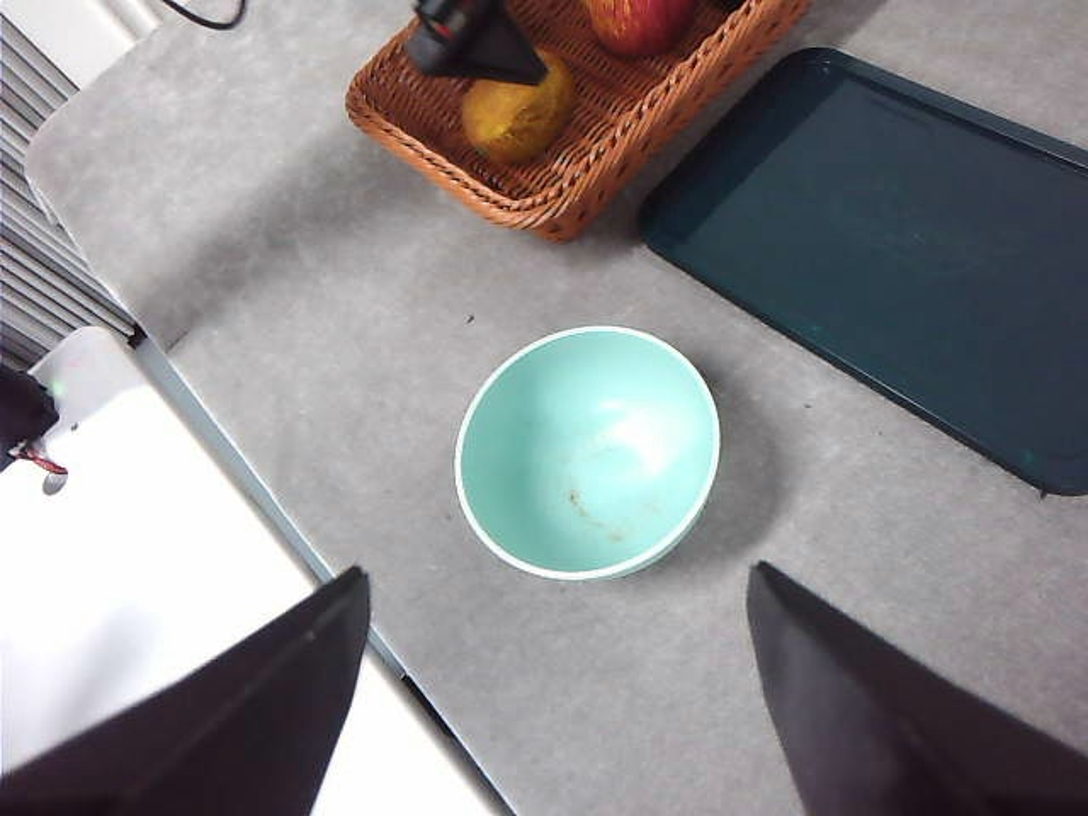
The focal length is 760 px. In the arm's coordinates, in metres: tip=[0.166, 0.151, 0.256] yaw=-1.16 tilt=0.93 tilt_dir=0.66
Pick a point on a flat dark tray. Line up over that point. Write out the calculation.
Flat dark tray: pixel (884, 238)
Spot straight below the gripper: (731, 749)
Gap right in the picture ~ 0.104 m
Gap up in the picture ~ 0.237 m
Picture right, in the arm's axes = (cos(yaw), sin(yaw)) = (cos(-1.16), sin(-1.16)) = (0.399, -0.917)
Picture up, in the arm's axes = (-sin(yaw), cos(yaw)) = (0.917, 0.399)
Move = gap right * picture right + gap up * picture up = 0.104 * (0.399, -0.917) + 0.237 * (0.917, 0.399) = (0.259, -0.001) m
Goal = tip + move = (0.166, 0.151) + (0.259, -0.001) = (0.425, 0.150) m
Distance to move = sqrt(0.259**2 + (-0.001)**2) = 0.259 m
Already lined up (within 0.02 m)? 0.259 >= 0.02, so no
